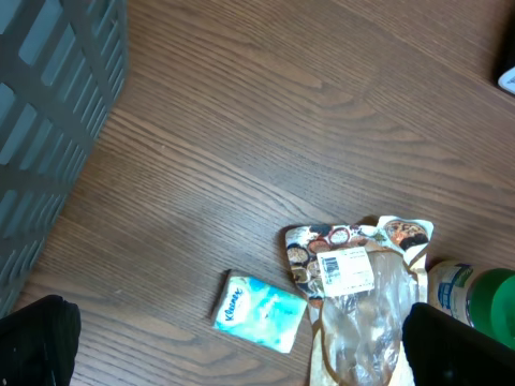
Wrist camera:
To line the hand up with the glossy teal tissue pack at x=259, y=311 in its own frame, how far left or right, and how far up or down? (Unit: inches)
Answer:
Right 0.8 inches, down 6.2 inches
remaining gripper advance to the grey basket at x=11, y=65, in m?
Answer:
0.062 metres
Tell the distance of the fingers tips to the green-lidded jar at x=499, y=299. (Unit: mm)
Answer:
298 millimetres
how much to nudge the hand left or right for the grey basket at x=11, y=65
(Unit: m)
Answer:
Left 0.081 metres
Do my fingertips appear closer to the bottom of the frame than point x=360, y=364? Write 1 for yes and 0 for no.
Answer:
0
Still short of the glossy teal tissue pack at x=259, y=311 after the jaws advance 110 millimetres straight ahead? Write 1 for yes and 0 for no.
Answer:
1
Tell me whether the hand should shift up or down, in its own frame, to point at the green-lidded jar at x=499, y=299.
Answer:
Down
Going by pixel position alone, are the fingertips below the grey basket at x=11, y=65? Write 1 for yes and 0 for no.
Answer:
1
